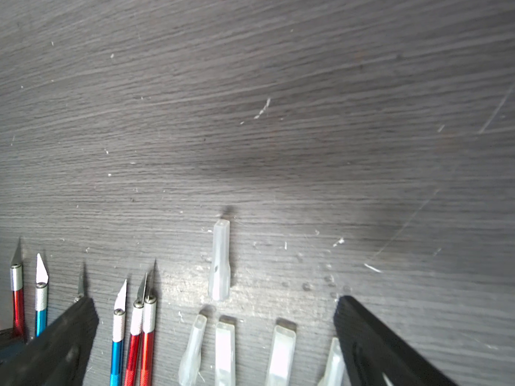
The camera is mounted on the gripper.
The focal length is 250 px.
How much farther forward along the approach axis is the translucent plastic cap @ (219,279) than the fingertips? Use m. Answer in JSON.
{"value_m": 0.035}
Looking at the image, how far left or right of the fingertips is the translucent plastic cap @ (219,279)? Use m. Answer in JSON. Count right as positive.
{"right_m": -0.002}
